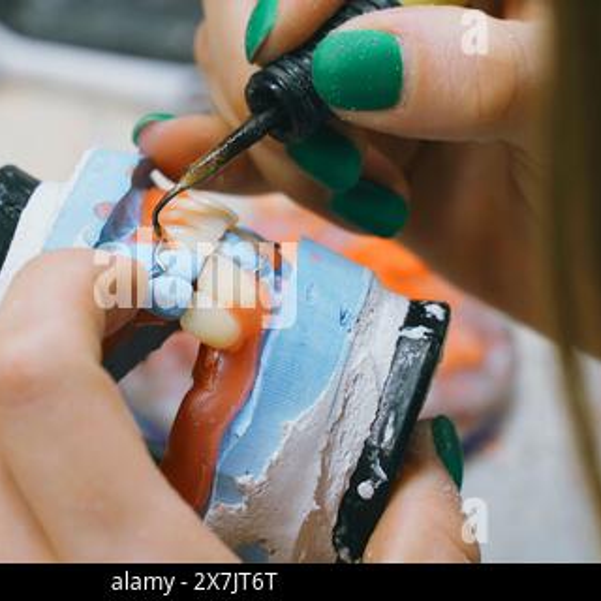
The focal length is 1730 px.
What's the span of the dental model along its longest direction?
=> 7.8 cm
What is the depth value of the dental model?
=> 26.5 cm
